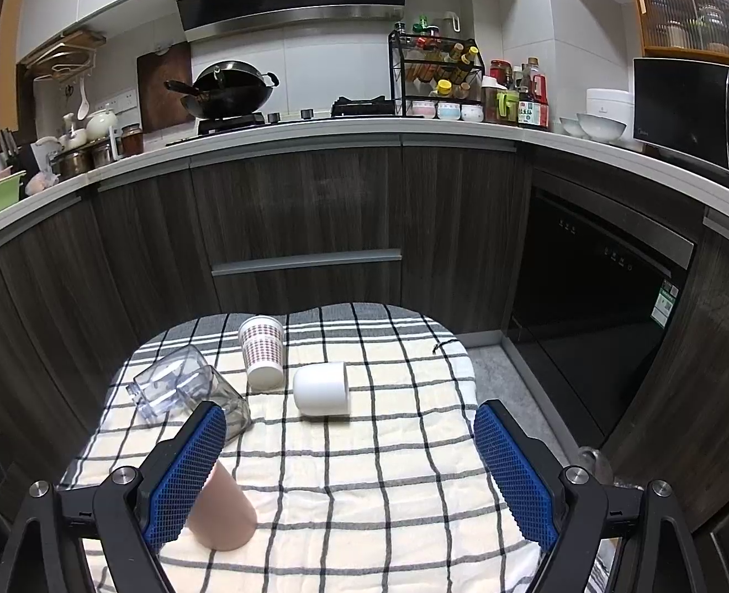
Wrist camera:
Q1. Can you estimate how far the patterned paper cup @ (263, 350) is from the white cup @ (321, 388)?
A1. About 0.118 metres apart.

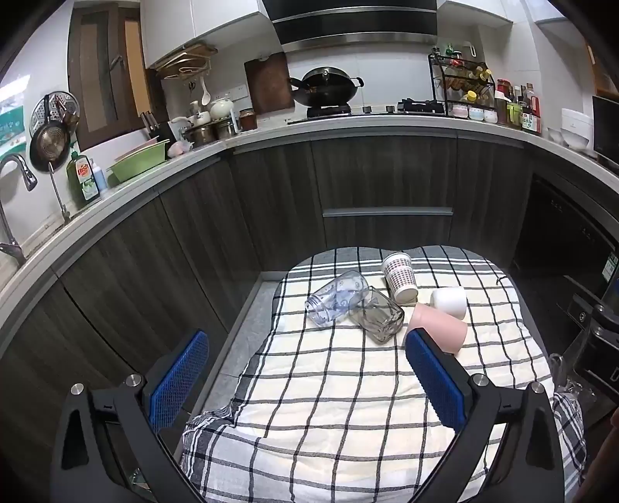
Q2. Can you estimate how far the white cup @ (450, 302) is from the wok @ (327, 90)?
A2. About 0.977 metres apart.

